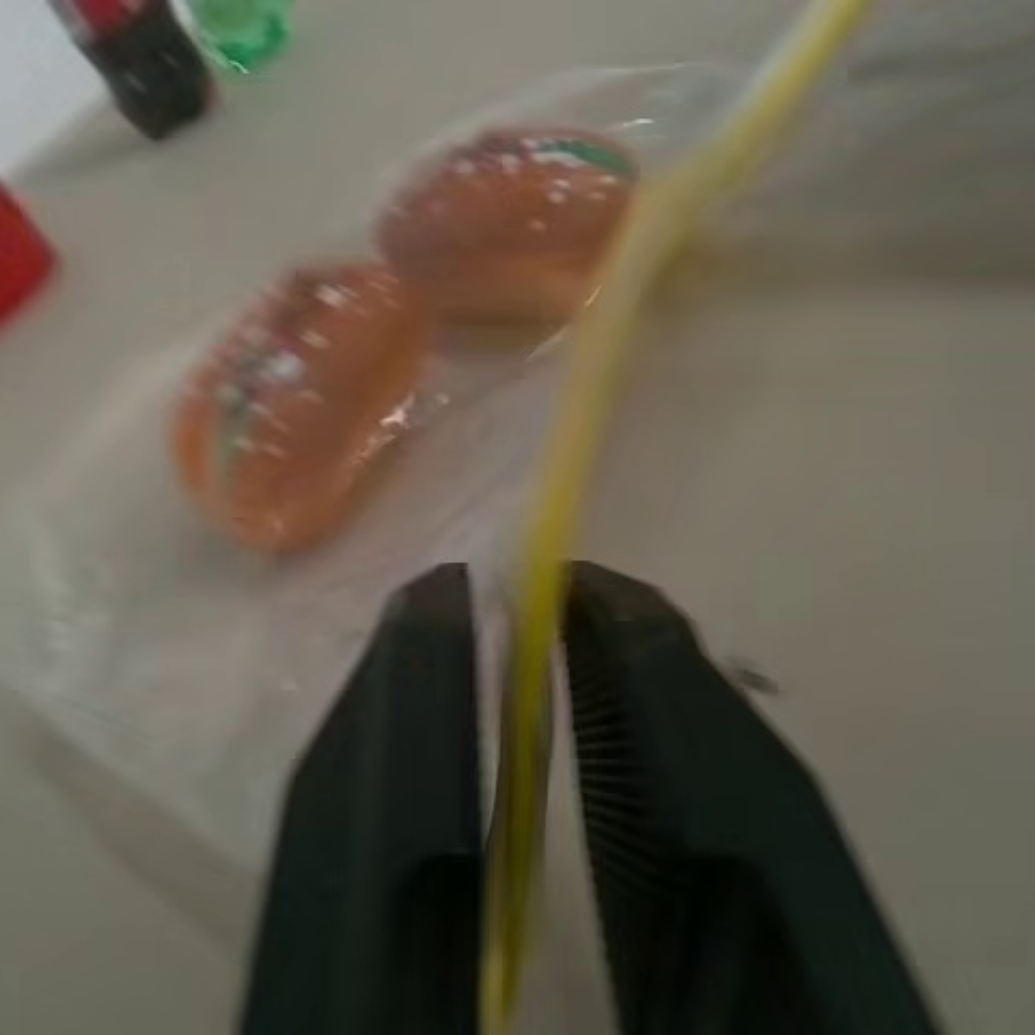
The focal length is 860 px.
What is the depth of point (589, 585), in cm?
8.6
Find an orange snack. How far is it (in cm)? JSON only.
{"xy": [287, 415], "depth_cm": 18.9}
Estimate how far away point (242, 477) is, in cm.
18.7
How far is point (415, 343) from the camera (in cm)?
21.2
